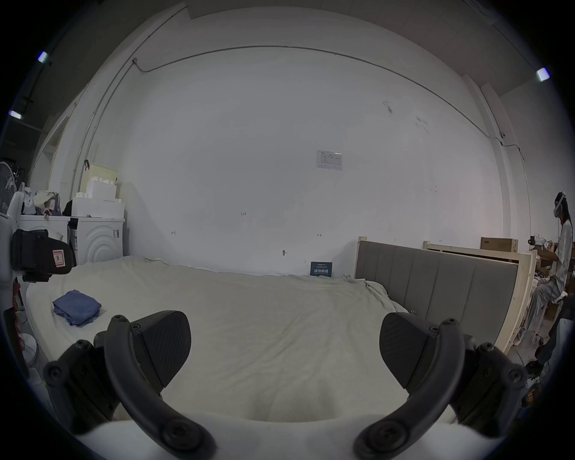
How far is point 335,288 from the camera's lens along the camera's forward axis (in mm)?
934

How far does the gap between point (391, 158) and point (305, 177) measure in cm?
92.3

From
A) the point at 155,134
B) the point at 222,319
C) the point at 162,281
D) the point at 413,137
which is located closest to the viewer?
the point at 222,319

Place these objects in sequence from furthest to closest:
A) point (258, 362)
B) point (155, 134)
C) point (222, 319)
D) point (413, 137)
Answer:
point (413, 137) → point (155, 134) → point (222, 319) → point (258, 362)

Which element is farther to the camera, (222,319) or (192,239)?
(192,239)

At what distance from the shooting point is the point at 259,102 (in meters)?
1.29

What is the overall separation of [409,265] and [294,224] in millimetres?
877

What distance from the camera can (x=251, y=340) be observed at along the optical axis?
45.8 cm

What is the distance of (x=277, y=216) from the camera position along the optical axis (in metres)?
1.32

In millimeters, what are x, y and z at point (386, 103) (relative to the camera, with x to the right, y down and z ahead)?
(1127, -1455, 1370)

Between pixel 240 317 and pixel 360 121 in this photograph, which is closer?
pixel 240 317

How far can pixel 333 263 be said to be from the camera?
52.81 inches

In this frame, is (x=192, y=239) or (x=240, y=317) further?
(x=192, y=239)

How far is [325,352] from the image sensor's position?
0.41 metres

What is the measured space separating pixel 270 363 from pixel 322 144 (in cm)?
150.5

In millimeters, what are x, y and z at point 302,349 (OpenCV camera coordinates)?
(46, 360, 430)

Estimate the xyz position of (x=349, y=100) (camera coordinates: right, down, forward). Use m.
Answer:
(0.635, -1.341, 1.344)

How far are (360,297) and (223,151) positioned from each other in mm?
1462

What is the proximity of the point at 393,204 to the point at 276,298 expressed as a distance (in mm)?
1321

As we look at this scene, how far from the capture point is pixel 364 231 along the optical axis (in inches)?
53.37

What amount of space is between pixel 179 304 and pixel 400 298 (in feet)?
3.25

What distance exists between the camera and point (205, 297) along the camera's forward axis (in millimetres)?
703

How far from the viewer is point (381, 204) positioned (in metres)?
1.36
